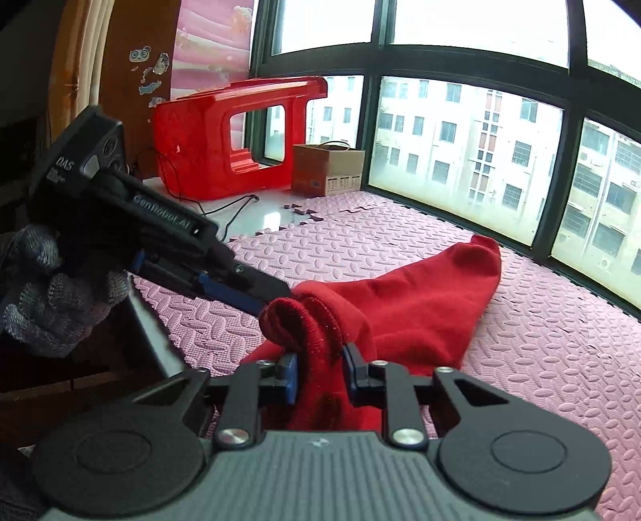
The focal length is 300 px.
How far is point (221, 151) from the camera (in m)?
0.681
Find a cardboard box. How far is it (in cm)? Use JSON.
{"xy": [329, 168], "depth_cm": 79.1}
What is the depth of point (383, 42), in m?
0.707
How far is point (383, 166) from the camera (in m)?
0.900
